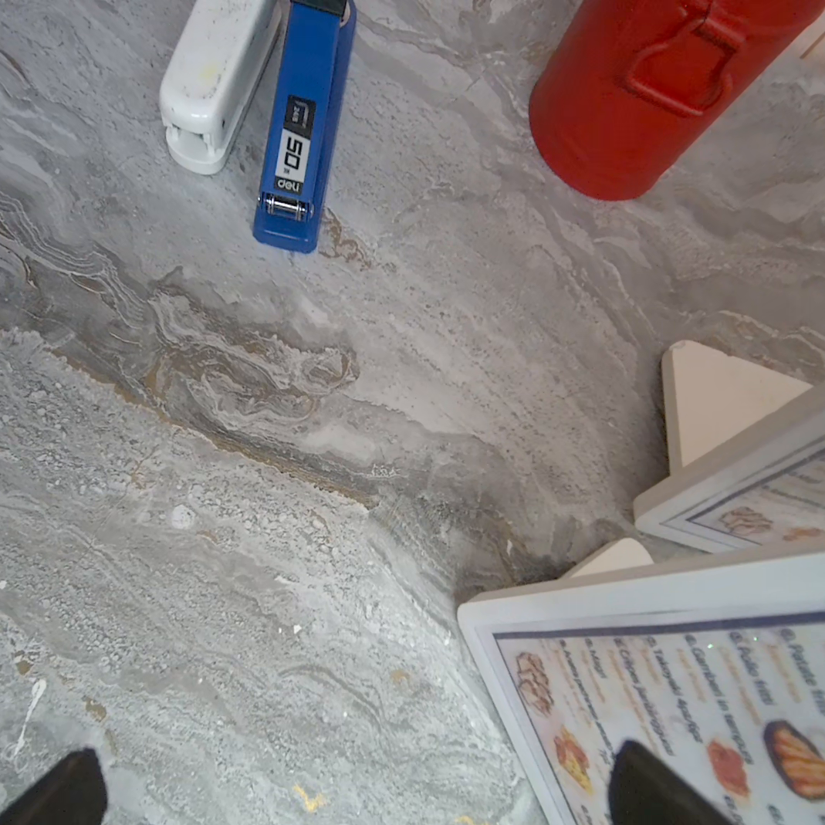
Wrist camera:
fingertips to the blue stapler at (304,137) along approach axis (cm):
20.7
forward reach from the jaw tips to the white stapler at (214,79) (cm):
21.7
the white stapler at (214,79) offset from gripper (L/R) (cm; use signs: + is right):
-6.2
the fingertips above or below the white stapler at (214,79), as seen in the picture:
below
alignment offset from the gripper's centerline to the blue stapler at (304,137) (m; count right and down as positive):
[-0.022, -0.109]
